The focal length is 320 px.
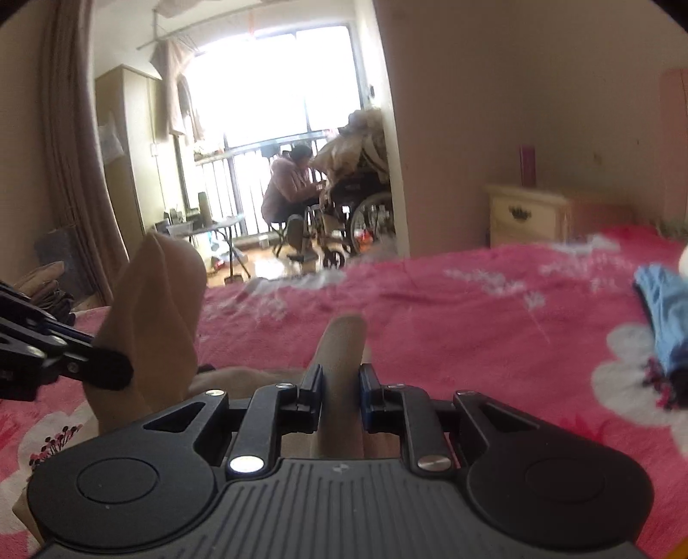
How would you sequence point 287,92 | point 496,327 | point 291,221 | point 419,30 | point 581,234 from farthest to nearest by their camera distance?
point 287,92
point 291,221
point 419,30
point 581,234
point 496,327

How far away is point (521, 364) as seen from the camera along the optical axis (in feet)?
0.89

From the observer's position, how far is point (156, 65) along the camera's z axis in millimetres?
1773

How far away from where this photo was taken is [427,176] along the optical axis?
4.584ft

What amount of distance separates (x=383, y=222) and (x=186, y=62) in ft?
7.64

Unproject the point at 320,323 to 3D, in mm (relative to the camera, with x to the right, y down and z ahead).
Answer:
(-26, 44, 390)

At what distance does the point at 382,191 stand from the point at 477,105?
758mm

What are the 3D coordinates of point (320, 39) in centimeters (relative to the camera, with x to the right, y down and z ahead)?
(-19.8, -234.2, 232.0)

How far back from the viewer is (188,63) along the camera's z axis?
6.918 ft

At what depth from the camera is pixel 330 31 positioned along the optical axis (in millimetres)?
2280

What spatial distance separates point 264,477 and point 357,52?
3.19 m

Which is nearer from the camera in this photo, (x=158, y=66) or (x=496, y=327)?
(x=496, y=327)

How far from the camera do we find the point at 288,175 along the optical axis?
255.4 centimetres

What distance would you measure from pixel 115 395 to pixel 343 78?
3118 mm

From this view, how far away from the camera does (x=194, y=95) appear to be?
94.08 inches

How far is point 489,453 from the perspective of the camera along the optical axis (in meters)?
0.06

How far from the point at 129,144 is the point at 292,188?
1402 millimetres

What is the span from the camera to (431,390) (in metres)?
0.26

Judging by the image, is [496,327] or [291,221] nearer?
[496,327]

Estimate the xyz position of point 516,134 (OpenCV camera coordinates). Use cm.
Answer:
(85.6, -75.1, 125.4)

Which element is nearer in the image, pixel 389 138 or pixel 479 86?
pixel 479 86

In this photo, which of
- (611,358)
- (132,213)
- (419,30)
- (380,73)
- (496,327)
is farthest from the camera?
(132,213)

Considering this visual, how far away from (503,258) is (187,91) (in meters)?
2.85
